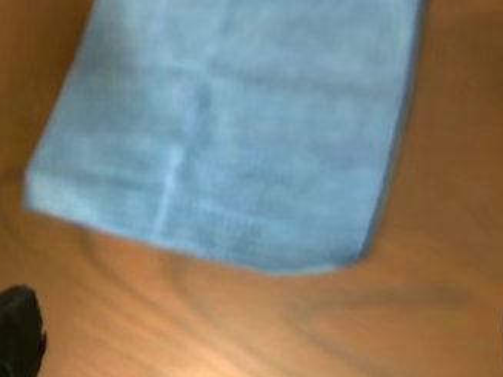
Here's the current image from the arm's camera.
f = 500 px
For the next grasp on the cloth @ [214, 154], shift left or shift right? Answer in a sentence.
With respect to the fingers, the cloth @ [214, 154] is located on the left.
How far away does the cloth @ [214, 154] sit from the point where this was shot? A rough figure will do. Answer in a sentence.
The depth of the cloth @ [214, 154] is 37 centimetres.
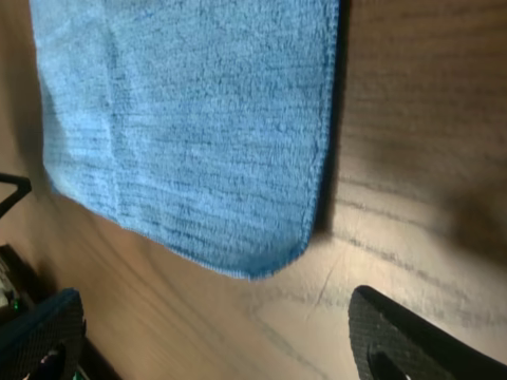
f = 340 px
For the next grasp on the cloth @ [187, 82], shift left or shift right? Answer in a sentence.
With respect to the fingers, the cloth @ [187, 82] is located on the left.
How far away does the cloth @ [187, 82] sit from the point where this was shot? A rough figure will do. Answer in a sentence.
The depth of the cloth @ [187, 82] is 17 centimetres.
